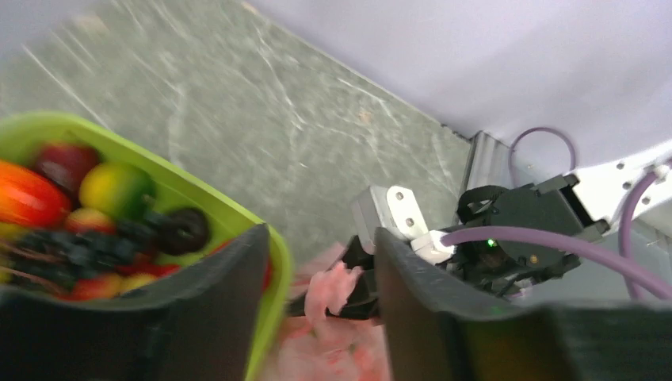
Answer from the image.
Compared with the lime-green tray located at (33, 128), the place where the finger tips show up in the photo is lower.
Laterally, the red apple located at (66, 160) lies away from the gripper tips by 11.4 inches to the left.
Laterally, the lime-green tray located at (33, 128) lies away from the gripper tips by 12.9 inches to the left.
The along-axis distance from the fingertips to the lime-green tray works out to 8.1 inches.
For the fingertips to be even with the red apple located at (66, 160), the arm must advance 6.9 inches.
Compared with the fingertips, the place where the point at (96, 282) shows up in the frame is lower.
